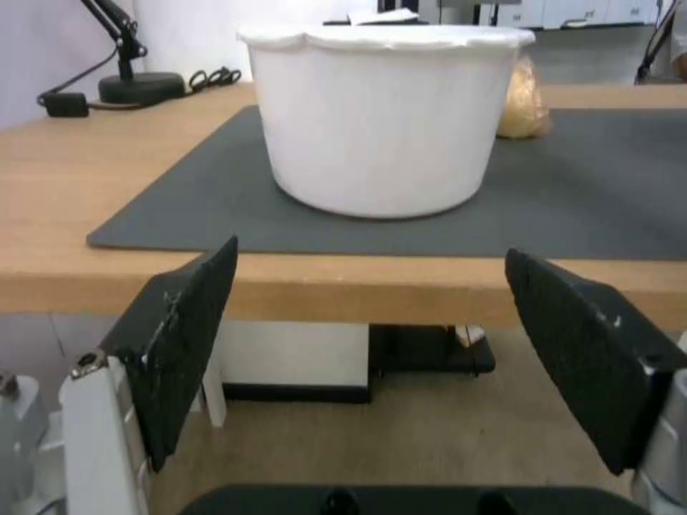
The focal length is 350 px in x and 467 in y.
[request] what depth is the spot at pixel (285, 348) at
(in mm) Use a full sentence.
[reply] The camera sees the spot at pixel (285, 348) at a depth of 1096 millimeters.
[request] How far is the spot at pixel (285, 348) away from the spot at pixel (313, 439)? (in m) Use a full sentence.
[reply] distance from the spot at pixel (285, 348) to the spot at pixel (313, 439) is roughly 0.223 meters
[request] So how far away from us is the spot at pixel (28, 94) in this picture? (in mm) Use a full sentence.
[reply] Measured from the camera, the spot at pixel (28, 94) is 780 millimeters away.
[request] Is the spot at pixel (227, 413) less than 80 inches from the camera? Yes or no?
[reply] Yes
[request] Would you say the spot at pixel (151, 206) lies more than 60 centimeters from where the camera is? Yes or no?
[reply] No
